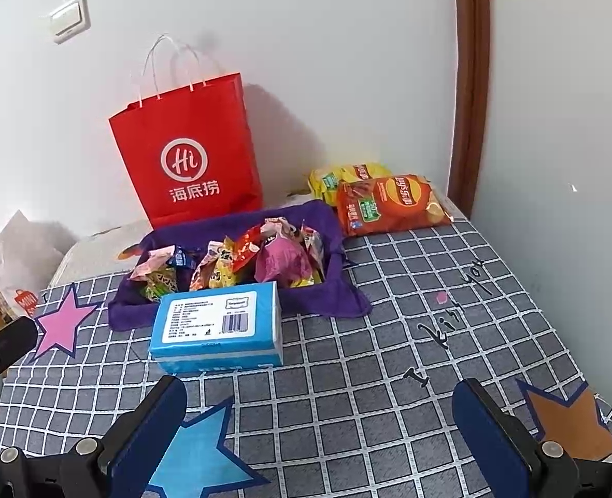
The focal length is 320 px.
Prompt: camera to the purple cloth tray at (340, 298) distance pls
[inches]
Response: 15.8 in

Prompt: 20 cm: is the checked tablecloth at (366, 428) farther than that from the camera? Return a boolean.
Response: true

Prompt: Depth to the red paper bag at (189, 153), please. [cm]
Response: 50.0 cm

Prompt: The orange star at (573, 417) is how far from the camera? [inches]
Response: 9.0 in

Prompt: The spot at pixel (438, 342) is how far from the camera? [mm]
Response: 349 mm

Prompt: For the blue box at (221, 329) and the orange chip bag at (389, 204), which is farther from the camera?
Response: the orange chip bag

